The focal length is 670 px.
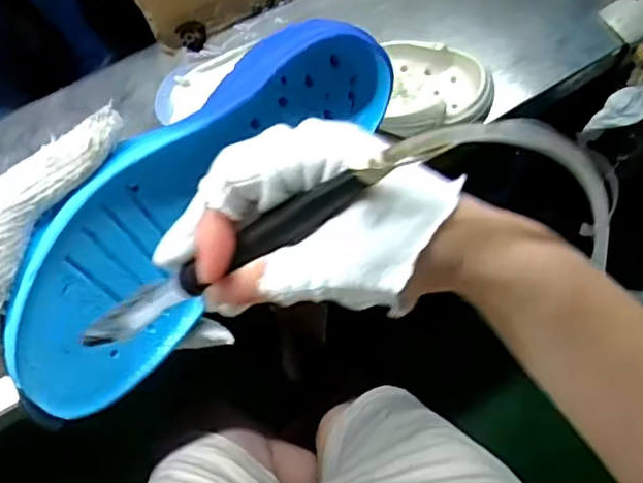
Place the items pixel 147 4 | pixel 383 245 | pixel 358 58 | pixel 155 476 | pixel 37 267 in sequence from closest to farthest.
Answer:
pixel 383 245 < pixel 37 267 < pixel 358 58 < pixel 147 4 < pixel 155 476

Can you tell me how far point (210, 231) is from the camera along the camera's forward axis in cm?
26.8

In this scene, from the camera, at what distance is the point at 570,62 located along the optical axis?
60.4 cm

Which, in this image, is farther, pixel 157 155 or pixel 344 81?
pixel 344 81

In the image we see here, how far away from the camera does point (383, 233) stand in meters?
0.25

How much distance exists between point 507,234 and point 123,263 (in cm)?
19.0

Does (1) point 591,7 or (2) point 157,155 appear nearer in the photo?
(2) point 157,155

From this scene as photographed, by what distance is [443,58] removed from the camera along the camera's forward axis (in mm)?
573

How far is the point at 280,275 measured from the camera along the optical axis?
0.26m

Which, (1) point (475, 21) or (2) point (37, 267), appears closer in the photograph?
(2) point (37, 267)

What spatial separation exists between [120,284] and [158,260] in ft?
0.19

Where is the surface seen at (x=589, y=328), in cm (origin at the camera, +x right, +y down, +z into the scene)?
(10.4, 3.4, 25.4)

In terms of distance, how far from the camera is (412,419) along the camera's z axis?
638 millimetres

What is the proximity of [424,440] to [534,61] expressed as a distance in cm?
36.2

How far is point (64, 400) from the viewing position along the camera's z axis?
1.065 ft

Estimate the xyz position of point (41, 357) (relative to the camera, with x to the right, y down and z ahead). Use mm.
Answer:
(-126, 52, 318)

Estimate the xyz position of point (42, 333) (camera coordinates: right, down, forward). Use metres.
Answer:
(-0.126, 0.041, 0.319)

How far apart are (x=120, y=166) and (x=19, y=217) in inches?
1.88

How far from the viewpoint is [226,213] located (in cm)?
26.4

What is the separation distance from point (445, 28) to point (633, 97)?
20.5 centimetres

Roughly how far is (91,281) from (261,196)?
11.7 cm

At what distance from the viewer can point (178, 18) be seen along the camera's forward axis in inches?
23.45

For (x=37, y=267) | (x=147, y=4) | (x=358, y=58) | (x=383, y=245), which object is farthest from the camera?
(x=147, y=4)
